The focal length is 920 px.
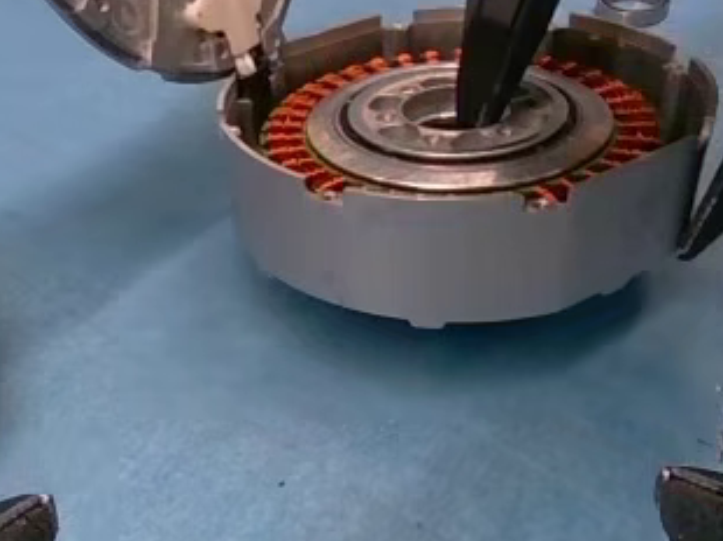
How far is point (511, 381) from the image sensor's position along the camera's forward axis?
178 mm

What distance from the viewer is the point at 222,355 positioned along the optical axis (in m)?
0.18

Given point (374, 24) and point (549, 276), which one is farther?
point (374, 24)

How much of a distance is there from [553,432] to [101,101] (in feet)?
0.52

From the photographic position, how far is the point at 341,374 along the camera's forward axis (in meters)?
0.18

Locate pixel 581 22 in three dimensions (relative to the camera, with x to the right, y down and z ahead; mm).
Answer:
(49, -56, 222)

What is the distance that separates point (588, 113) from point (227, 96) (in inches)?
2.88

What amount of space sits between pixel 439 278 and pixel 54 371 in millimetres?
79

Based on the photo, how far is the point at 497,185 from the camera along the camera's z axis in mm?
173

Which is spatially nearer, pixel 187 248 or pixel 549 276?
pixel 549 276

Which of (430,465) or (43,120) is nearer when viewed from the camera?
(430,465)

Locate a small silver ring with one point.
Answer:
(637, 1)

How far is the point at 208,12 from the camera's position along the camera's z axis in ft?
0.61

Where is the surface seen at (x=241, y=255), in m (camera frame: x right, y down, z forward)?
(-0.027, -0.003, 0.207)

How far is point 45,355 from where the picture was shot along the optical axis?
0.598 ft

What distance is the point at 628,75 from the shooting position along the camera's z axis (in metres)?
0.21

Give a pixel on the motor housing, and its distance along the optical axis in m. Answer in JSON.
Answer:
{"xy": [458, 243], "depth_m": 0.160}

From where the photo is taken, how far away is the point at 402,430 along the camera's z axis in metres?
0.17

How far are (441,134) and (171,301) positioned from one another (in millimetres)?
66
